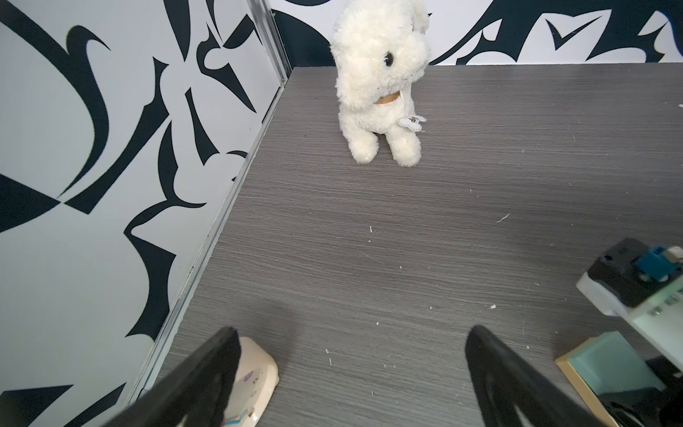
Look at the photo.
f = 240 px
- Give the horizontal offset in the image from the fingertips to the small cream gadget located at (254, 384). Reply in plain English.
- Seen from the wrist camera, the small cream gadget located at (254, 384) is offset from the fingertips by 9.6 centimetres to the left.
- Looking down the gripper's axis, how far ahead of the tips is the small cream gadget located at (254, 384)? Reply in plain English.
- To be level with the small cream gadget located at (254, 384), the gripper must still advance 7.8 centimetres.
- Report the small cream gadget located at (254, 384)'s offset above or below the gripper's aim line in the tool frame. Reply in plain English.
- In the gripper frame, the vertical correction needed to align with the small cream gadget located at (254, 384) is 17.6 centimetres down.
